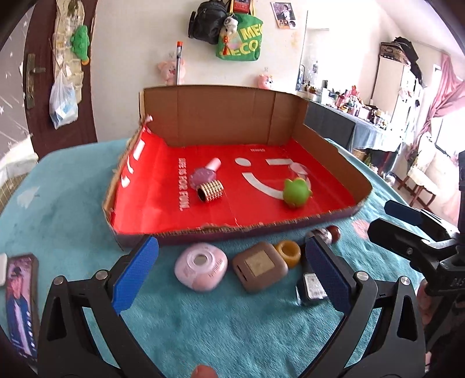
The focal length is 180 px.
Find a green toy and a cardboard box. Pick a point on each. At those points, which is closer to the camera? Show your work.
Green toy: at (296, 193), depth ≈ 25.2 cm
Cardboard box: at (194, 118), depth ≈ 35.6 cm
Compare the depths: 25.2 < 35.6
Answer: green toy
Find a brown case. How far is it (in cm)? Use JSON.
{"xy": [259, 267], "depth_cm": 16.4}
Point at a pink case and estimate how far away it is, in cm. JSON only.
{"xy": [200, 267], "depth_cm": 15.3}
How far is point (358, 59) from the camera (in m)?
1.311
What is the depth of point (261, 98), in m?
0.359
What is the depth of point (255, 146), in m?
0.422
